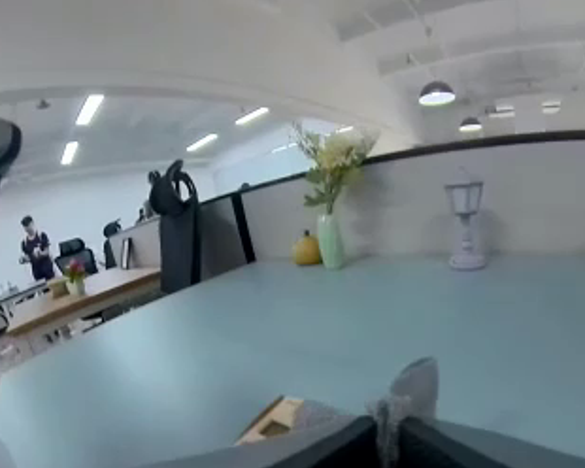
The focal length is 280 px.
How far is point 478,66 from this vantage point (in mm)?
4322

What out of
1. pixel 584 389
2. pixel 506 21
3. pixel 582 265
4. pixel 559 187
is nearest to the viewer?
pixel 584 389

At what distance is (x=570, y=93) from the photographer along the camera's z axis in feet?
11.065

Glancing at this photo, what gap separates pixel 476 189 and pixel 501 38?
5233 millimetres

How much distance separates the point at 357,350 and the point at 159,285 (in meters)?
1.301

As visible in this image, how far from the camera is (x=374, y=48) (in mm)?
4410

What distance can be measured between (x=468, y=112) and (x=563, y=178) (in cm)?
607.5

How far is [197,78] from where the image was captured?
105.84 inches

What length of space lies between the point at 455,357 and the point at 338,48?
5.021 metres

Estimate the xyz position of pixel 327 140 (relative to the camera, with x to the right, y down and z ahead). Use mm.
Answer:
(70, -209, 630)

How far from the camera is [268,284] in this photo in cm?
66.7

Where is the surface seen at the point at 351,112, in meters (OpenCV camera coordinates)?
(0.873, -2.014, 4.496)

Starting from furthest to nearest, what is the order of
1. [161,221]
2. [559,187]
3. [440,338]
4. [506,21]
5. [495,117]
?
[495,117], [506,21], [161,221], [559,187], [440,338]

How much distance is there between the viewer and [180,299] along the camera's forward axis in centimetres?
71.3

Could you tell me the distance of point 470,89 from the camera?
15.224ft

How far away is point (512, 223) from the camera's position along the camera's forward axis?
0.468 m

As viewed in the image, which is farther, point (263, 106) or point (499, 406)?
point (263, 106)

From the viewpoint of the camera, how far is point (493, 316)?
26.9 centimetres

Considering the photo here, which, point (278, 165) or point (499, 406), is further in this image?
point (278, 165)

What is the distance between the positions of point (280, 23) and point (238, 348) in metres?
4.064

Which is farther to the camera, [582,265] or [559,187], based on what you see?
[559,187]

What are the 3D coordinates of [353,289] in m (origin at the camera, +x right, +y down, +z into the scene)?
(0.105, 0.098, 0.489)

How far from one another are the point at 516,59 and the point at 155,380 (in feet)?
20.748
